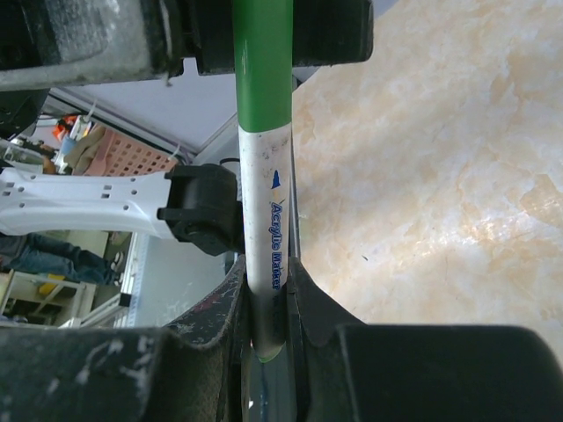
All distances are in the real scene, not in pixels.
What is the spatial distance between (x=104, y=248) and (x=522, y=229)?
387.4cm

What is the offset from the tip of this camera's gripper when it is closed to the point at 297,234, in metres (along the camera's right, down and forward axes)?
(0.024, 0.005, 0.283)

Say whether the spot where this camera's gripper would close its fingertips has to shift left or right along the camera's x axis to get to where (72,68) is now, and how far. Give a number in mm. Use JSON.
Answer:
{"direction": "left", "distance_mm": 35}

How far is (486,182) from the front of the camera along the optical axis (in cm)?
27.9

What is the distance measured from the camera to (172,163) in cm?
79.2

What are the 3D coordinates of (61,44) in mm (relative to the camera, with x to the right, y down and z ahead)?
(-43, -33, 67)

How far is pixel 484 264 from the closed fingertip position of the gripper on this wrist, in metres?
0.195

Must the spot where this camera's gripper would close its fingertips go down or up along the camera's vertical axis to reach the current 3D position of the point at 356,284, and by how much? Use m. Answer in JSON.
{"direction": "down", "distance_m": 0.050}

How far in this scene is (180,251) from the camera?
2.156ft

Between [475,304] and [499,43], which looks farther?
[499,43]

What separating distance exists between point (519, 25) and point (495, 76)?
0.162 ft

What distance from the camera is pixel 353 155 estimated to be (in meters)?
0.405

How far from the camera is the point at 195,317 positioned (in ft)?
0.266

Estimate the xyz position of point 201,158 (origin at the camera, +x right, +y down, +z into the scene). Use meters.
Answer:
(-0.172, -0.119, 0.740)

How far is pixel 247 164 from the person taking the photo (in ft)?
0.266

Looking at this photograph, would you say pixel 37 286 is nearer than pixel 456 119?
No

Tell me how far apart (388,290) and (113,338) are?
1.012ft

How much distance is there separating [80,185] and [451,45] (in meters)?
0.415

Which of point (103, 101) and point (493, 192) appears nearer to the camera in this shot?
point (493, 192)

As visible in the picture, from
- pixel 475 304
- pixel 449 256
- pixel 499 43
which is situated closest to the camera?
pixel 475 304

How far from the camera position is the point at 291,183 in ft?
1.551

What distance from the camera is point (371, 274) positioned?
1.094 ft

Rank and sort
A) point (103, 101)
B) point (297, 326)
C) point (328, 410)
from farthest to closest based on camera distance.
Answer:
1. point (103, 101)
2. point (297, 326)
3. point (328, 410)

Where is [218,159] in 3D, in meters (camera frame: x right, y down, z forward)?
(-0.122, -0.106, 0.671)

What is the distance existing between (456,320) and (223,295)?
0.231 m

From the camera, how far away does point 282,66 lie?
71 mm
